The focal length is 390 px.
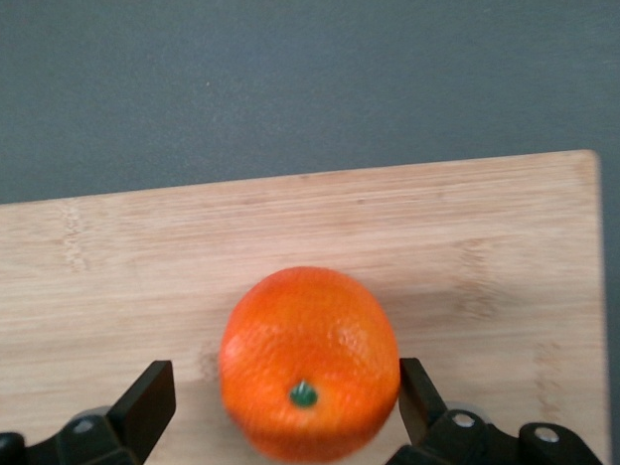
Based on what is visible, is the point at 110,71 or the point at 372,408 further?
the point at 110,71

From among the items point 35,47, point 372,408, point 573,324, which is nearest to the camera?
point 372,408

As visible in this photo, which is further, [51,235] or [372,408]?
[51,235]

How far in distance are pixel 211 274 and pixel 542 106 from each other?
0.565 feet

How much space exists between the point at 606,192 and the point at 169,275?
0.21 meters

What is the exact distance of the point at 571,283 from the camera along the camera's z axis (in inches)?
6.54

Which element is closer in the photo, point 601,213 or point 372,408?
point 372,408

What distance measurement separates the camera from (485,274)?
0.551ft

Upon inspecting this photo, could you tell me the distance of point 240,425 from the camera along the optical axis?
0.413ft

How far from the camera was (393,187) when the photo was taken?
0.555 ft

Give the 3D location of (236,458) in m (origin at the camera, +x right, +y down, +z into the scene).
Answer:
(-0.035, 0.108, 0.180)

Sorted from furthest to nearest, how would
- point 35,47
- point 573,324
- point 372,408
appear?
1. point 35,47
2. point 573,324
3. point 372,408

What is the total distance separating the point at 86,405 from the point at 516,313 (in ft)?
0.67

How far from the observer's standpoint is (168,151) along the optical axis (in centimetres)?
18.7

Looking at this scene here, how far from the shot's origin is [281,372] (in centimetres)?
11.7

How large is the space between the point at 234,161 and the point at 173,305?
0.242 feet

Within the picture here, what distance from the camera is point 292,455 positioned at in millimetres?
122

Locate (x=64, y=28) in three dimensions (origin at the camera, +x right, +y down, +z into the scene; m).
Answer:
(-0.119, -0.099, 0.187)

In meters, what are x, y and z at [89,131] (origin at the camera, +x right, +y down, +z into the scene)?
(-0.108, -0.049, 0.188)

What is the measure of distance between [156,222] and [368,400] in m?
0.12

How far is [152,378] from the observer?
133 mm

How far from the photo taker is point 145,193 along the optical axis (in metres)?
0.18

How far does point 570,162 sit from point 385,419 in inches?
5.25
